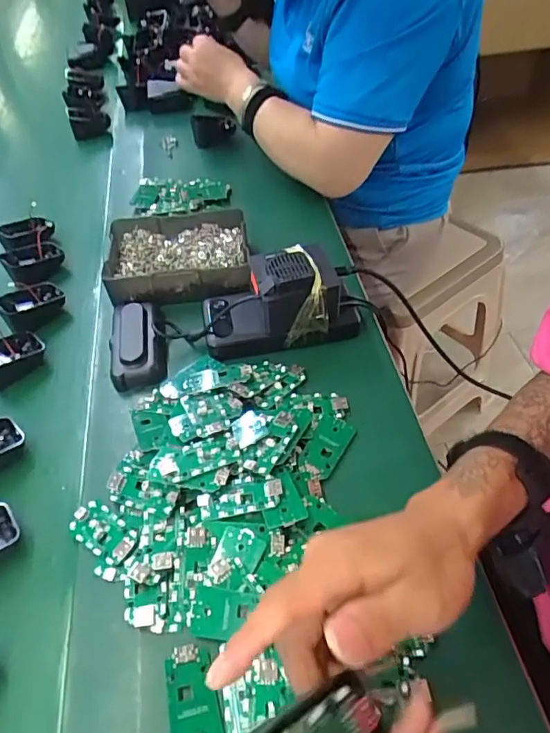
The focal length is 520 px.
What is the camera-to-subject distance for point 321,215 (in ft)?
2.506

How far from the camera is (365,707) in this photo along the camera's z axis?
23.3 cm

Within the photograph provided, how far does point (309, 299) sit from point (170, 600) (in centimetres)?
28.0

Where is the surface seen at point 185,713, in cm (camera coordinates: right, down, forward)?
(-5.6, 21.6, 32.5)

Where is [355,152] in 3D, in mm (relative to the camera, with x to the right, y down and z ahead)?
(104, -279, 679)

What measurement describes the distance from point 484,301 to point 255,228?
552mm

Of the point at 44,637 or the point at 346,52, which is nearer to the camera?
the point at 44,637

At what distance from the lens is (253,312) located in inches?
19.88

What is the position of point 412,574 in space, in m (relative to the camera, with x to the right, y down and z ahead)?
(0.066, 0.100, 0.251)

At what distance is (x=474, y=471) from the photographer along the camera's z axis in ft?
1.076

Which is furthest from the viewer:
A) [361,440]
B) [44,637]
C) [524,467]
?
[361,440]

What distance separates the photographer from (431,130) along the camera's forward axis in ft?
2.462

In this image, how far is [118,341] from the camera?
1.703 ft

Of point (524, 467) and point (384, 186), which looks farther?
point (384, 186)

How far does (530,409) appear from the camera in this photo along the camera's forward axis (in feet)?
1.255

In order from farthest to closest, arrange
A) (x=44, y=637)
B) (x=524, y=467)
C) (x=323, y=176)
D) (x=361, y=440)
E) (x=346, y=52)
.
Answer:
1. (x=323, y=176)
2. (x=346, y=52)
3. (x=361, y=440)
4. (x=44, y=637)
5. (x=524, y=467)

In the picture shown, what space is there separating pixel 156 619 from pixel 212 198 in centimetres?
54.3

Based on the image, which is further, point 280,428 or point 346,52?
point 346,52

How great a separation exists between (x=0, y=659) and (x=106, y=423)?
205mm

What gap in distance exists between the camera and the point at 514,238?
176.6 centimetres

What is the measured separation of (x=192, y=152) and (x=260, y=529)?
2.112 ft

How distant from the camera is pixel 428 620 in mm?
242

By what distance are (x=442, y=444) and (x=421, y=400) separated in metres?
0.167
